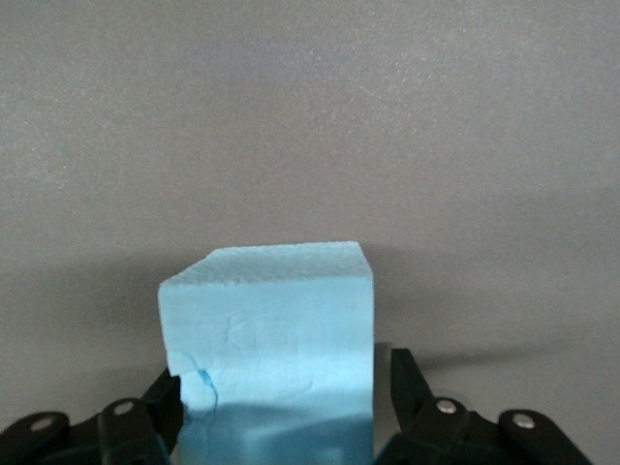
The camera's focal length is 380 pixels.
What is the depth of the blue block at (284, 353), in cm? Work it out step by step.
True span ≈ 5.5 cm
Endpoints: (167, 353), (372, 353)
Span in pixels = 372 − 167 = 205 px
Distance = focal length × true span ÷ span in pixels = 380 × 5.5 ÷ 205 = 10.2 cm
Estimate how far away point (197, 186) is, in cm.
15.2
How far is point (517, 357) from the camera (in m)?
0.162
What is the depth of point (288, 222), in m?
0.154
